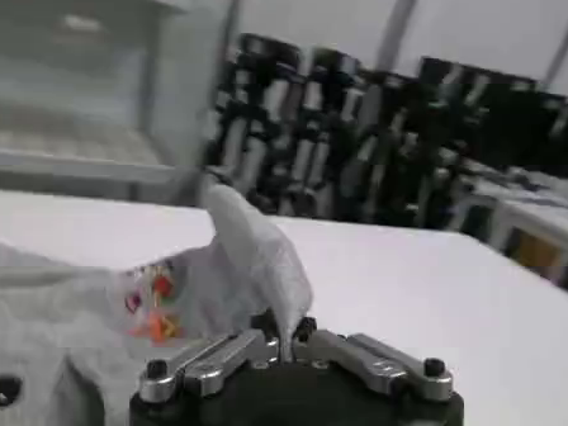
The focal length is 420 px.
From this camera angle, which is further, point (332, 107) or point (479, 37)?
point (479, 37)

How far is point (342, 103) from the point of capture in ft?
4.249

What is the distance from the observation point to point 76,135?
965 millimetres

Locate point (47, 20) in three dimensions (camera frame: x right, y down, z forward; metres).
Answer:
(-0.586, -0.476, 1.003)

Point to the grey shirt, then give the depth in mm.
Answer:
(15, 331), 266 mm

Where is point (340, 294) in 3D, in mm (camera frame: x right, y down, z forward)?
(63, 93, 479)

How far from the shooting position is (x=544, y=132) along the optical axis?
1.863 m

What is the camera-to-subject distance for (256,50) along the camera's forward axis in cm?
110.0

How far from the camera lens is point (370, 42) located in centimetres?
185.1

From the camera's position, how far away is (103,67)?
110.9 centimetres

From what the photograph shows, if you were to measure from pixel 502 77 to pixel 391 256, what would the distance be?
4.463 feet

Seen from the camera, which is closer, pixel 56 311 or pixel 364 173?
pixel 56 311

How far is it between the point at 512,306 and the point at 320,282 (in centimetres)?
29.9

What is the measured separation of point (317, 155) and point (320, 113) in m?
0.127

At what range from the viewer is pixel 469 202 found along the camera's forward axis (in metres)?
1.613

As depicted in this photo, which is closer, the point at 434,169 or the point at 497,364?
the point at 497,364

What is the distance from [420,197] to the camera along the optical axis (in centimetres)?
159.4

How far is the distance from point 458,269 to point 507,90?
4.121 ft
